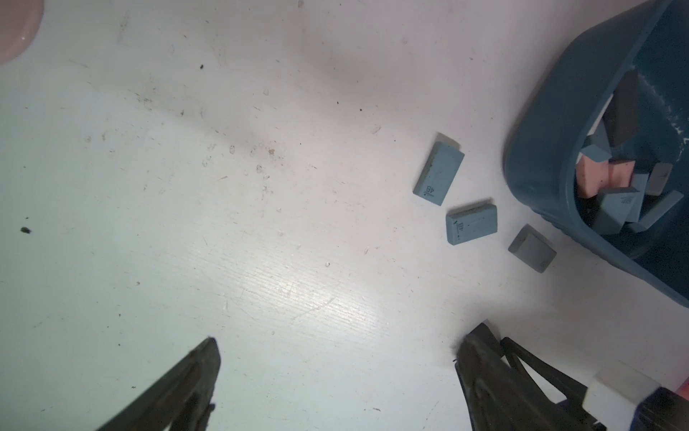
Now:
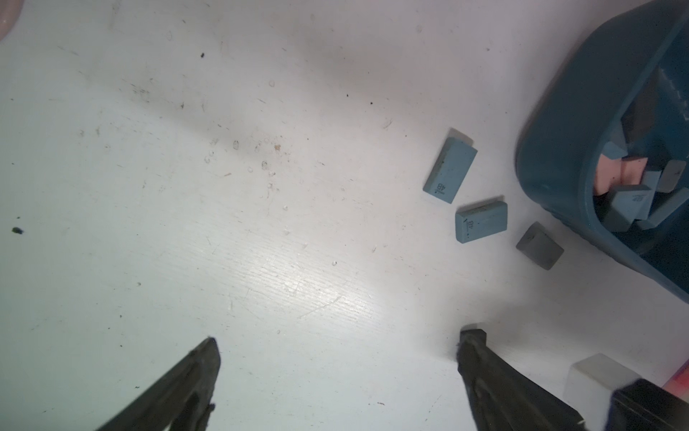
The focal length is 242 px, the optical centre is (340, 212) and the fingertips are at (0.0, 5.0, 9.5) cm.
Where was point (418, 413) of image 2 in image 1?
[415, 421]
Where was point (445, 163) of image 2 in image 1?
[433, 166]
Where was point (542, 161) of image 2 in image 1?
[527, 162]
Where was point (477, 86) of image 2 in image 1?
[462, 93]
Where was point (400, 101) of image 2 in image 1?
[388, 108]
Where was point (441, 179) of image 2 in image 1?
[430, 181]
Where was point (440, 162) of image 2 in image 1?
[429, 166]
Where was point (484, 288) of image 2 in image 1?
[478, 291]
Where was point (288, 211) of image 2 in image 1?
[282, 213]
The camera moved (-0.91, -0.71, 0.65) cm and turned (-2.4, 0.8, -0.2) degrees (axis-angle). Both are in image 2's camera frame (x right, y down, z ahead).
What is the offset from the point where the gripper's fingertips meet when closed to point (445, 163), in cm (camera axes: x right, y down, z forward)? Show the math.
Match in image 1: (433, 166)
Lens distortion: small
Corrected for the turn = (433, 166) rotated by (2.4, -0.8, 0.2) degrees = (430, 156)
Shift in x = 430 - 445 = -15 px
Pixels from centre = 430 - 340 = 90 px
Depth = (focal length × move right - pixels from centre × move ahead) / shift = (242 × (-0.91) - 90 × 0.65) / (-15) = (-220.22 - 58.5) / (-15) = -278.72 / (-15) = 18.6 cm
Right of the camera ≈ 8.0 cm
Down from the camera ≈ -3.5 cm
Offset = (right, down, depth) - fingertips = (8.0, -3.5, 18.6) - (0.0, 5.0, 9.5) = (8.0, -8.5, 9.1) cm
Is that point where the fingertips would close? no
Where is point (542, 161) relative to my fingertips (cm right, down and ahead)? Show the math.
Match in image 1: (527, 162)
Lens distortion: small
Corrected for the turn = (527, 162) rotated by (2.4, -0.8, 0.2) degrees = (524, 153)
Shift in x = 524 - 542 = -18 px
Pixels from centre = 524 - 340 = 184 px
Depth = (focal length × move right - pixels from centre × move ahead) / shift = (242 × (-0.91) - 184 × 0.65) / (-18) = (-220.22 - 119.6) / (-18) = -339.82 / (-18) = 18.9 cm
Right of the camera ≈ 15.8 cm
Down from the camera ≈ -3.8 cm
Offset = (right, down, depth) - fingertips = (15.8, -3.8, 18.9) - (0.0, 5.0, 9.5) = (15.8, -8.8, 9.4) cm
Is that point where the fingertips would close? no
